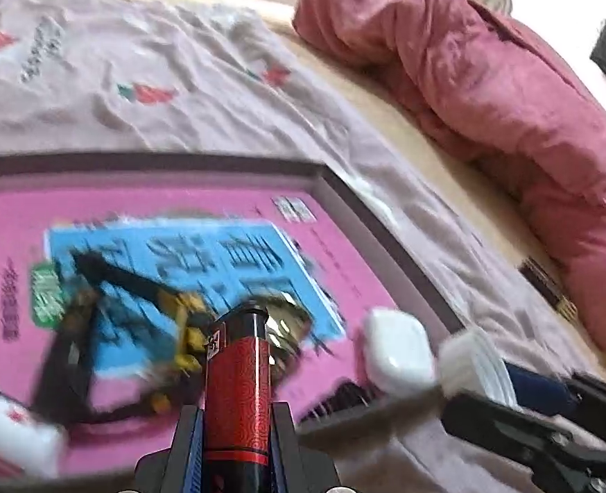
From where this photo was taken, how far away is the rumpled pink quilt located at (489, 108)? -> approximately 0.645 metres
Estimate the distance between the camera and point (406, 264). -> approximately 0.310 metres
Which is at less depth: point (72, 101) or the small white bottle located at (3, 435)? -> the small white bottle located at (3, 435)
how far is the small white bottle located at (3, 435) from the rumpled pink quilt located at (489, 108) in real life -> approximately 0.740 metres
At what distance from the camera does point (206, 112) appear? -> approximately 0.458 metres
depth of point (28, 121) -> approximately 0.321 metres
